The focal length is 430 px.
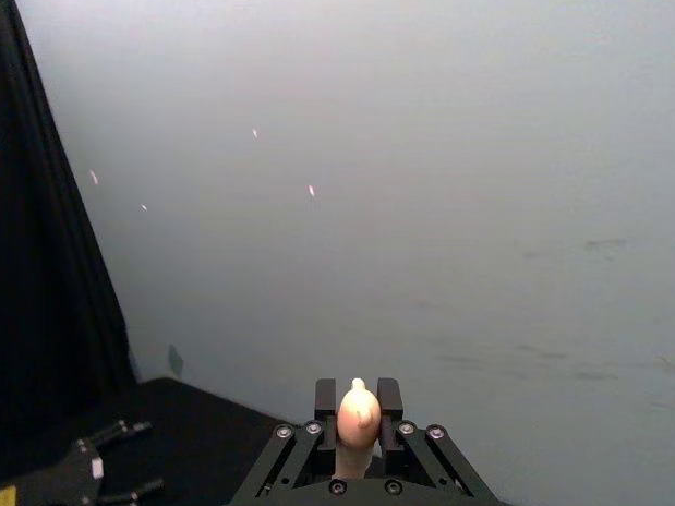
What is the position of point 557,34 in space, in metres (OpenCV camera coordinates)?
(0.168, -0.167, 0.325)

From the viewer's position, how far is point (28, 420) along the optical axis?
0.90 meters

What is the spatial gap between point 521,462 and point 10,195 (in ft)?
3.40

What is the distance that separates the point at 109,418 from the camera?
2.622ft

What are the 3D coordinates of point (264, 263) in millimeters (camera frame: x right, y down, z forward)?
(-105, 15, 620)

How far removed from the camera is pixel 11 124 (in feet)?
2.94

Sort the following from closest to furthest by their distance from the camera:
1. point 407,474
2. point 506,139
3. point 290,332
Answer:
point 407,474
point 506,139
point 290,332

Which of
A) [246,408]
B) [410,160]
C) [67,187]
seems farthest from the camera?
[67,187]

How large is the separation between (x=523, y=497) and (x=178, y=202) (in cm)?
64.0

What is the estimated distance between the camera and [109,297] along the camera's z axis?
98.7 centimetres

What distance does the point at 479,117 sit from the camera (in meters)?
0.38

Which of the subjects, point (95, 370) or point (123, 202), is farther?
point (95, 370)

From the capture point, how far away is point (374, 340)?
0.53m

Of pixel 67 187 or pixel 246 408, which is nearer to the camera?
pixel 246 408

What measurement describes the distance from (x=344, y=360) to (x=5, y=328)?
2.481 feet

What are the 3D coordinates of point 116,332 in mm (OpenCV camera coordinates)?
(-520, 186, 1001)

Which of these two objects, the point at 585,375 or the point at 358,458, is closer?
the point at 358,458

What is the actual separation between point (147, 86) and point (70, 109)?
0.32m

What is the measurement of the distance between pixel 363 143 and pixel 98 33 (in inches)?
22.97

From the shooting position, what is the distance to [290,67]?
1.627ft

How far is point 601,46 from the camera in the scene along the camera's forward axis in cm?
31.1

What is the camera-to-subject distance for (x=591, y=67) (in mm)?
317

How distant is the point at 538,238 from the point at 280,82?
0.34m
